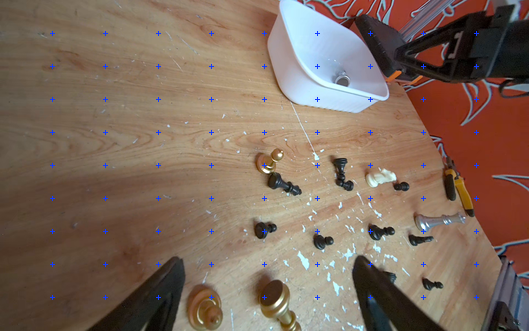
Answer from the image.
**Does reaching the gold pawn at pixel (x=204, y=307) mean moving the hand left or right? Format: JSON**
{"result": "left"}

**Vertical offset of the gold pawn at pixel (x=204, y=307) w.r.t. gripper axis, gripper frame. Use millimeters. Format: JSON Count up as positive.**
{"up_mm": -69}

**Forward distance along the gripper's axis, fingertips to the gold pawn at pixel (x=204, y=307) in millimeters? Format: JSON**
{"result_mm": 16}

